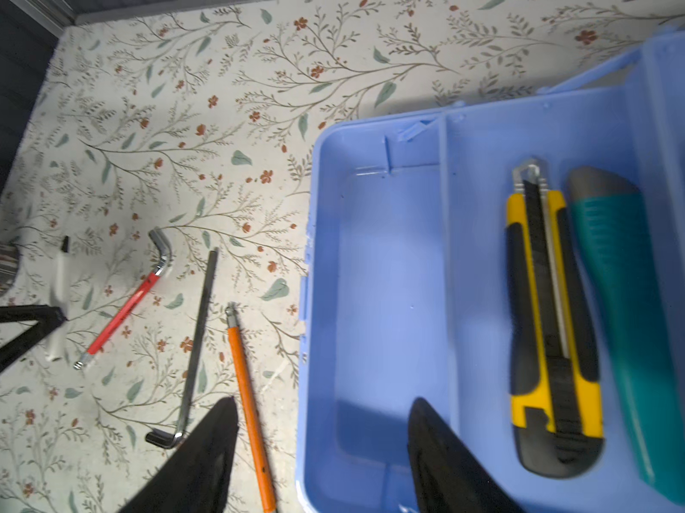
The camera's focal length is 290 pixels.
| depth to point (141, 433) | 0.308 metres |
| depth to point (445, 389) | 0.247 metres |
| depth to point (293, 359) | 0.284 metres |
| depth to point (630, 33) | 0.265 metres |
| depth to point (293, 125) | 0.332 metres |
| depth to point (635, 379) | 0.156 metres |
